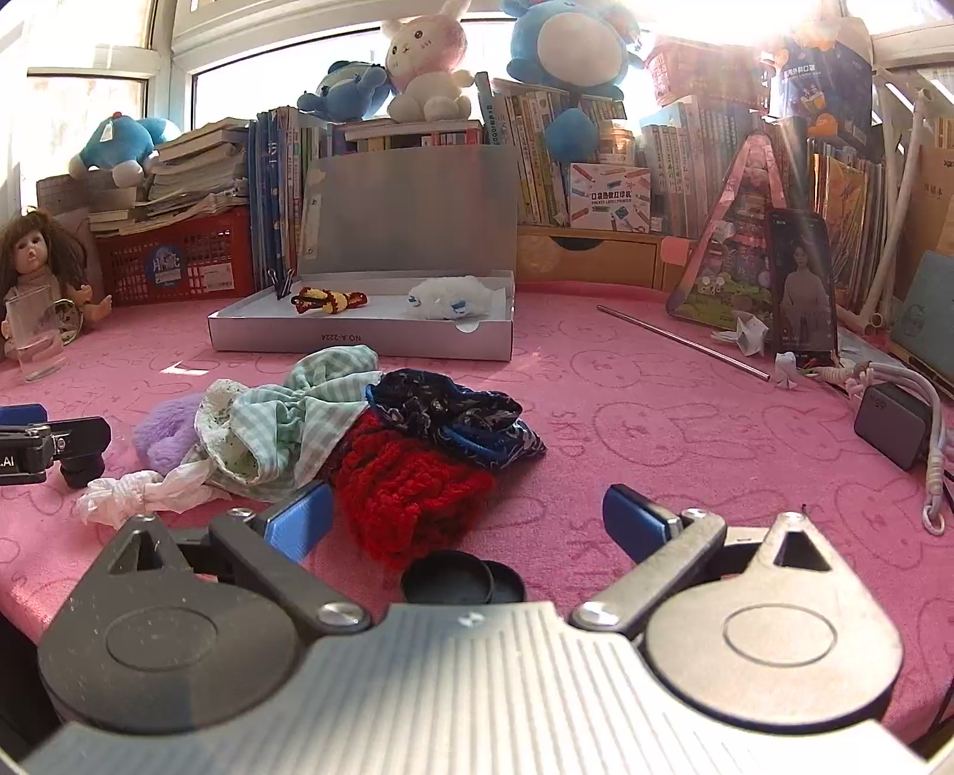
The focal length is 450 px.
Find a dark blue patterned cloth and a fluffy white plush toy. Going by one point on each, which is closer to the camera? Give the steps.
Dark blue patterned cloth: pixel (478, 426), depth ≈ 17.8 cm
Fluffy white plush toy: pixel (439, 297), depth ≈ 44.7 cm
Comparison: 17.8 < 44.7
Closer: dark blue patterned cloth
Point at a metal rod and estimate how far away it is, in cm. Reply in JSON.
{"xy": [720, 356], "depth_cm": 38.1}
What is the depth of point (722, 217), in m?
0.431
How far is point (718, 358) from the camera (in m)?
0.381
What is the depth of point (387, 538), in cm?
14.9
